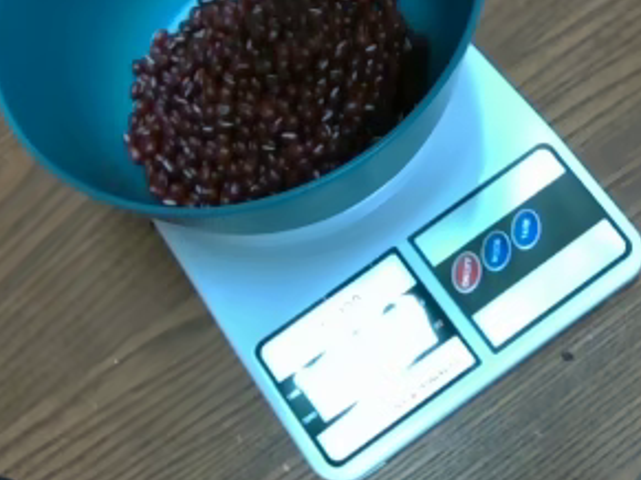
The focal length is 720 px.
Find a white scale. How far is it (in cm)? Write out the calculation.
Location: (390, 302)
Opposite edges: (244, 361), (564, 147)
Apparent size = sqrt((564 - 244)^2 + (361 - 147)^2) = 385 px
Actual size ≈ 15.1 cm
Distance from the camera = focal length * actual size / apparent size = 720 * 15.1 / 385 = 28.2 cm
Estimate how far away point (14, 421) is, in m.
0.299
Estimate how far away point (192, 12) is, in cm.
29.6
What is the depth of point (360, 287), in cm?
27.7
